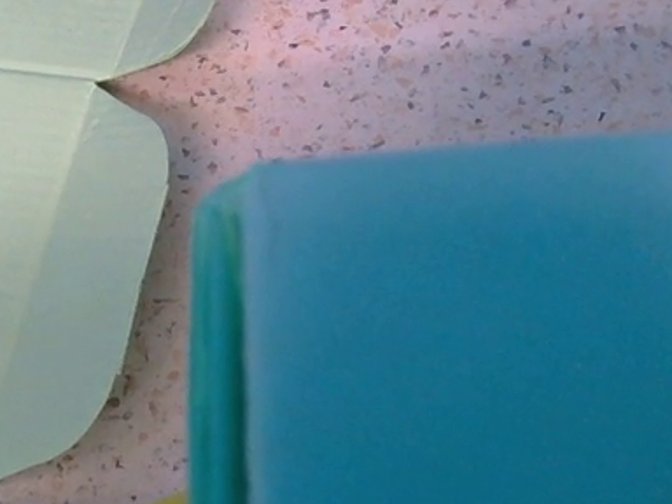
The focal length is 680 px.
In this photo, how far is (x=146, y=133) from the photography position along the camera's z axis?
0.166m

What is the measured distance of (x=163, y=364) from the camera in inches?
5.79

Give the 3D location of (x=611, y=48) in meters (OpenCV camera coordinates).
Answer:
(0.065, -0.048, 0.167)

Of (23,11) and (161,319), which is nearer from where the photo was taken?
(161,319)

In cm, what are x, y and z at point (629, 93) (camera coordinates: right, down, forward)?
(6.7, -3.6, 16.2)

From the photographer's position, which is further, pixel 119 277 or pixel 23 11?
pixel 23 11

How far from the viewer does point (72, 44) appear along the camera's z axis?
0.581 ft

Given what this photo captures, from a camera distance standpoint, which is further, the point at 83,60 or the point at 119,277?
the point at 83,60

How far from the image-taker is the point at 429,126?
16.3 cm

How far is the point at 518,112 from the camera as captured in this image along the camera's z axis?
0.162 metres

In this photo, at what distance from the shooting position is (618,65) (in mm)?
165

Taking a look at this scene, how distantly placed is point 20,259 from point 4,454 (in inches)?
1.77

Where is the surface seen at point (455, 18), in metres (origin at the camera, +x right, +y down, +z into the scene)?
(0.030, -0.058, 0.173)

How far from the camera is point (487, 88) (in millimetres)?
165

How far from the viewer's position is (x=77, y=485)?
0.139m

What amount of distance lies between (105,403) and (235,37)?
98 millimetres

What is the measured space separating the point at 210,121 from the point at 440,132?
2.21 inches

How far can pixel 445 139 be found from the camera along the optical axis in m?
0.162

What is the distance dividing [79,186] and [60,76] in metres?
0.034

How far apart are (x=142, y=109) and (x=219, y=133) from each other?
2.3 cm
